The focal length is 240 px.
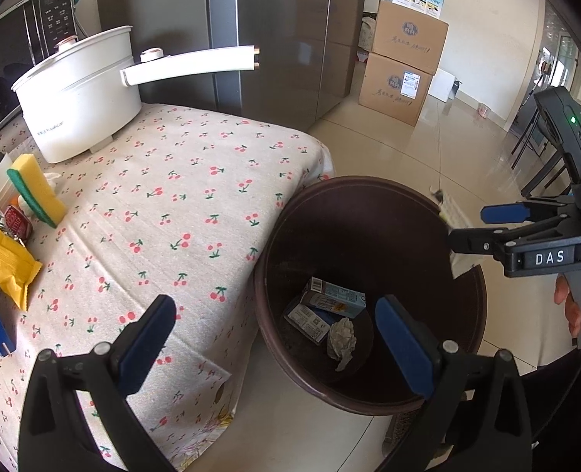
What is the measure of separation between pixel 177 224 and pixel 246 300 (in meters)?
0.086

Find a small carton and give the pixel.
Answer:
[333, 300]

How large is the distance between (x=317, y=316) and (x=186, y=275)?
1.089 ft

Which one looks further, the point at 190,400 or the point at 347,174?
the point at 347,174

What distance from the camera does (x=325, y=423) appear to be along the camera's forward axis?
1.111ft

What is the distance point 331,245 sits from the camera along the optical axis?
36.8 centimetres

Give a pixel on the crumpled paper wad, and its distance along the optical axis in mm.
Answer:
(341, 336), 388 mm

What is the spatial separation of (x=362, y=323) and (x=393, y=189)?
28.4 centimetres

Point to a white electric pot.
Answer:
(77, 107)

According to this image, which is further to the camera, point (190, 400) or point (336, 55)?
point (336, 55)

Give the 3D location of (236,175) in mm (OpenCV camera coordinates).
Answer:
(-52, -59, 222)

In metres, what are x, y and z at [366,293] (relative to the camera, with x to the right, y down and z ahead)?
(0.152, 0.113, 0.445)

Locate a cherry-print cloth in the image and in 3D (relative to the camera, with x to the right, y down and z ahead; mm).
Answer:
[177,196], at (-105, -37, 202)

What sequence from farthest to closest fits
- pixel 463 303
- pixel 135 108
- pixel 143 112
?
pixel 143 112 > pixel 135 108 > pixel 463 303

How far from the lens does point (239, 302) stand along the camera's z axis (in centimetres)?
17.0

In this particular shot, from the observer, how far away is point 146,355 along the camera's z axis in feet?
0.225

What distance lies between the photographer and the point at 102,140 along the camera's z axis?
0.823 ft

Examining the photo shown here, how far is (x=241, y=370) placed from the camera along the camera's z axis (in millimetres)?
276

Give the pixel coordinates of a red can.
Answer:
(15, 224)

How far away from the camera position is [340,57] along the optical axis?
713mm

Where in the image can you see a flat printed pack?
[306, 323]

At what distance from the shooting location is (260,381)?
377 mm

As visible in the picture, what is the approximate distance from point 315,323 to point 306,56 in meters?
0.655
